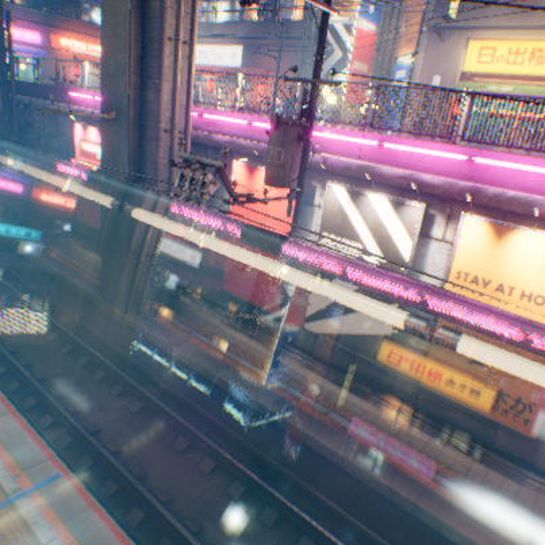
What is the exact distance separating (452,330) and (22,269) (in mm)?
21652

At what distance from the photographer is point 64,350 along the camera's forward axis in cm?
1482

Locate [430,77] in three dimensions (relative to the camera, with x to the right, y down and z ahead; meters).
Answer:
(7.48, -9.20, 19.93)

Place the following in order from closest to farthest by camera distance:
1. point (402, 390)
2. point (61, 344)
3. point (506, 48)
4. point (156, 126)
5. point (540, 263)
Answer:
point (540, 263) → point (402, 390) → point (156, 126) → point (61, 344) → point (506, 48)

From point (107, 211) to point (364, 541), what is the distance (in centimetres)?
1214

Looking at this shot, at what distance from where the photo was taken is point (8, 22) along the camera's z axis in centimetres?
1941

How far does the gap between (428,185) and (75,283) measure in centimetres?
1362

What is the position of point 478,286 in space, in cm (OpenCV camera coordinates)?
(454, 28, 945)

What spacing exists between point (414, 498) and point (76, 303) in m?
13.7

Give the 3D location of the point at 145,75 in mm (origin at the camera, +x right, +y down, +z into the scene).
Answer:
(-3740, -5851, 12671)

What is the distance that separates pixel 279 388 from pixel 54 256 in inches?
505

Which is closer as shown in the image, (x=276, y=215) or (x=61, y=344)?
(x=276, y=215)

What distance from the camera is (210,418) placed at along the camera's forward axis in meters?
12.6

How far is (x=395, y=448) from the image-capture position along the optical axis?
34.6 feet

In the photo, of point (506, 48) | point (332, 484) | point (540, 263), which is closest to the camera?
point (540, 263)

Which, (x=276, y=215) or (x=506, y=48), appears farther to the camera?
(x=506, y=48)

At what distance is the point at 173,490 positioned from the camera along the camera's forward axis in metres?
10.2

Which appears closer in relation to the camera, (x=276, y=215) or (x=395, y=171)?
(x=395, y=171)

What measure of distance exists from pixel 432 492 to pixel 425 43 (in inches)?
747

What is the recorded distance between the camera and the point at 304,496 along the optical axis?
10.7 meters

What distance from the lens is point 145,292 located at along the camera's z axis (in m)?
14.9

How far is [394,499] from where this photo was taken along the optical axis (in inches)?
373

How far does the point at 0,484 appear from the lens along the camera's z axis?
841 centimetres
